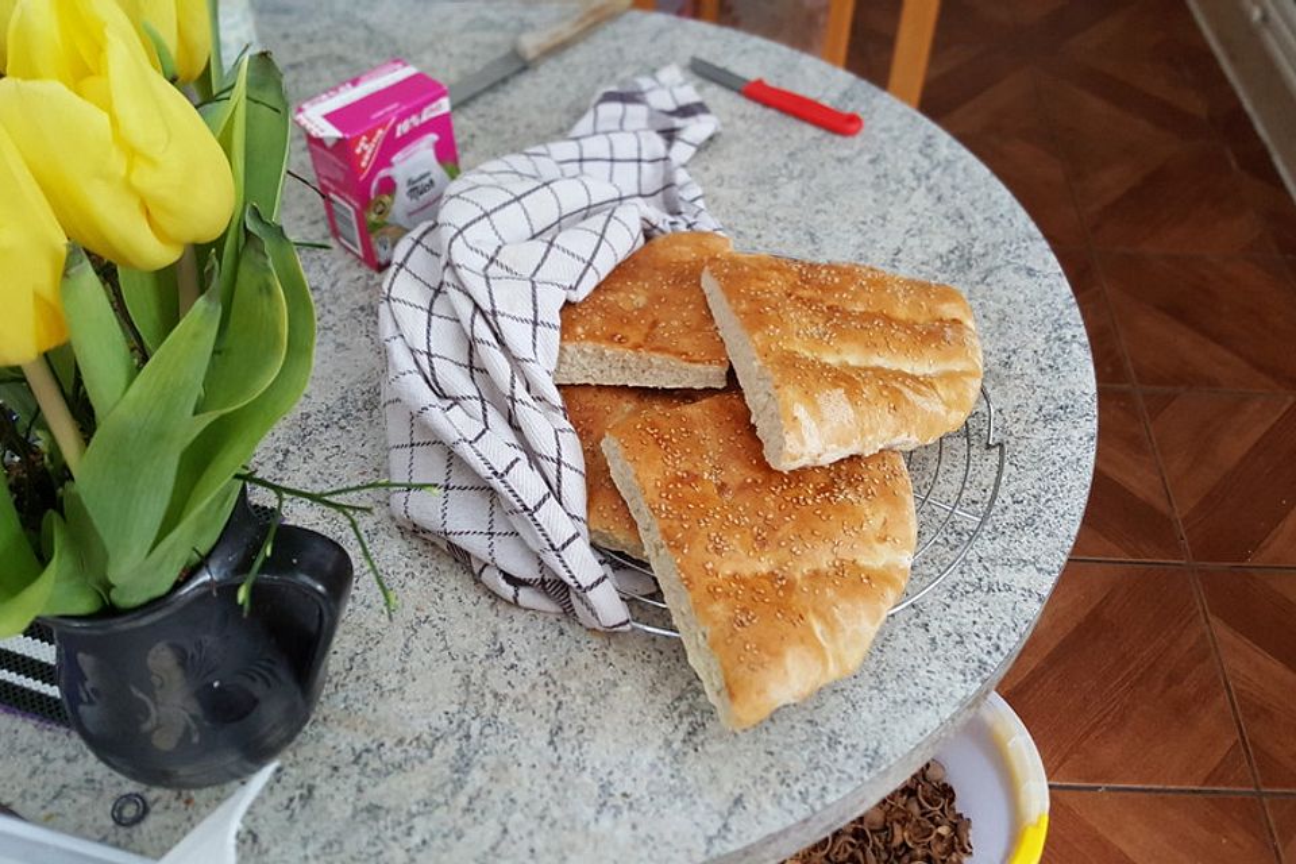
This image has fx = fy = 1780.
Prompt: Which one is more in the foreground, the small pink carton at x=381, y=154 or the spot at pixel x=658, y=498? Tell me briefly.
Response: Should be the spot at pixel x=658, y=498.

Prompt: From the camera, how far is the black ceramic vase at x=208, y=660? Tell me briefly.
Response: Estimated at 3.3 feet.

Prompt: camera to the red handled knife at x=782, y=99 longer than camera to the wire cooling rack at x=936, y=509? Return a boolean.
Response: True

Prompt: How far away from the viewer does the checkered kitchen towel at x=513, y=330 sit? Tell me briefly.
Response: About 4.1 feet.

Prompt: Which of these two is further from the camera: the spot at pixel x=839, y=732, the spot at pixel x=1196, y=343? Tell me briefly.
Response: The spot at pixel x=1196, y=343 is further.

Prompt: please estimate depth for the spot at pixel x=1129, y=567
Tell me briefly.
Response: 6.3 feet.

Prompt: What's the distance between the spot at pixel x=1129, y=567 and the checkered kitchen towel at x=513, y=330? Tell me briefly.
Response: My estimate is 3.0 feet.

